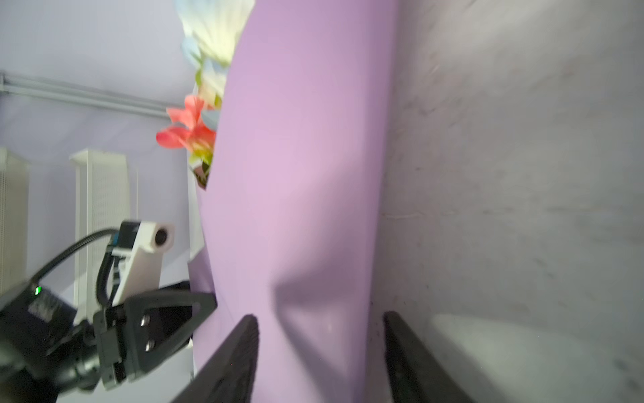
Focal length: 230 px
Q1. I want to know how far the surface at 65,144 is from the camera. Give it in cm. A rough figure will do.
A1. 56

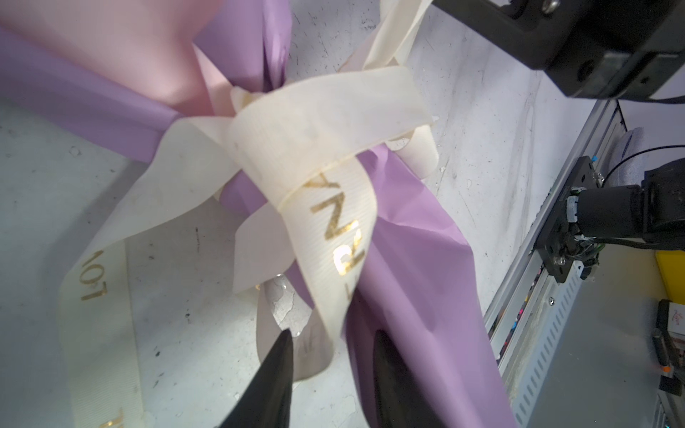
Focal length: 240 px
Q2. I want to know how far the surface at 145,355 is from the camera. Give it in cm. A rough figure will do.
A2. 12

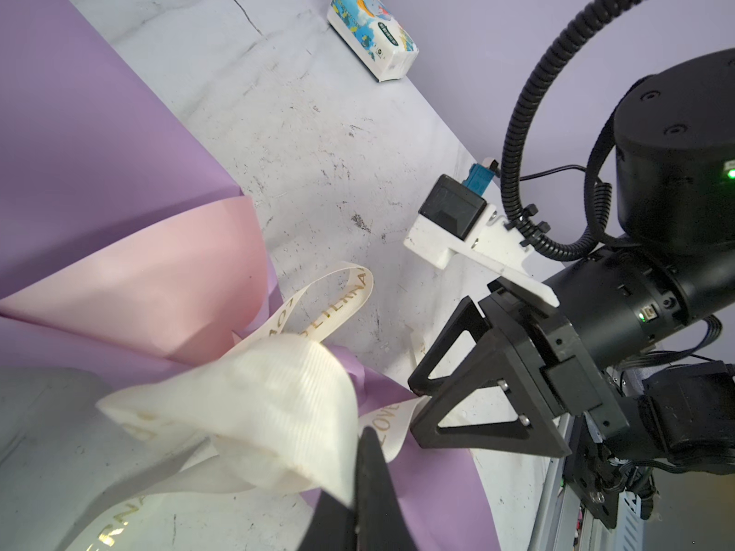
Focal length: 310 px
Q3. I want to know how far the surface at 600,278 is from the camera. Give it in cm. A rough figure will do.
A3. 18

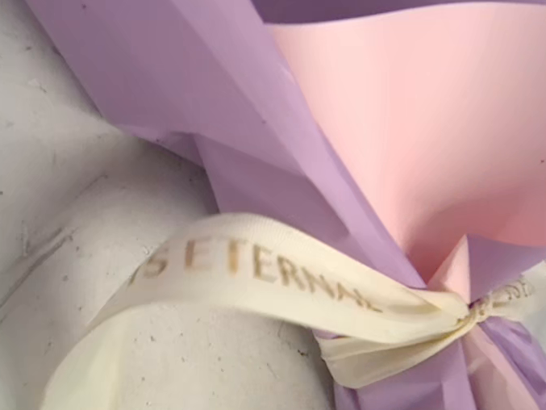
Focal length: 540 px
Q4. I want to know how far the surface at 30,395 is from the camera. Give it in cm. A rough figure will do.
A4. 15

